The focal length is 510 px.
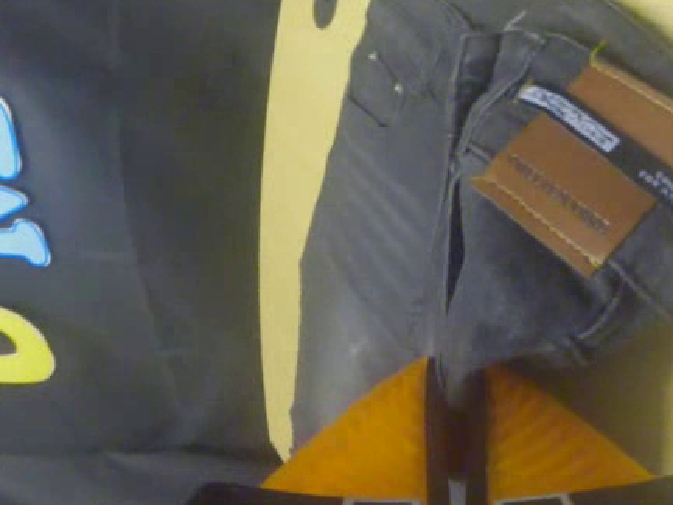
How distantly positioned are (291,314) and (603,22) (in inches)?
21.33

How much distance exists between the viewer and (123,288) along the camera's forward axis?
817 mm

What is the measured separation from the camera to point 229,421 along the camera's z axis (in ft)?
4.00

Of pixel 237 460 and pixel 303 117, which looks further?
pixel 237 460

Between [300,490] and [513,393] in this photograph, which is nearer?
[300,490]

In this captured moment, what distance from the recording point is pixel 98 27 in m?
0.52

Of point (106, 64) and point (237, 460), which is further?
point (237, 460)

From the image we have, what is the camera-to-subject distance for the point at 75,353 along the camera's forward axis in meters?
0.91

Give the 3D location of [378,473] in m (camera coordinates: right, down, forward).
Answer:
(0.006, 0.053, 0.095)

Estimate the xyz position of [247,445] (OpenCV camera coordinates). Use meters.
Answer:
(-0.283, 0.645, 1.349)

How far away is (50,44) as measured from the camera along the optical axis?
1.669ft

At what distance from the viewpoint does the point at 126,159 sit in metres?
0.66

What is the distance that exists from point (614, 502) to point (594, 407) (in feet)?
0.62

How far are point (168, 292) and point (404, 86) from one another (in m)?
0.70

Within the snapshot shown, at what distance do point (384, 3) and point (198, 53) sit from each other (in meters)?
0.38

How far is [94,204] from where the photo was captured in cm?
68.7

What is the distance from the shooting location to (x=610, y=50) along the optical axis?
15.7 cm
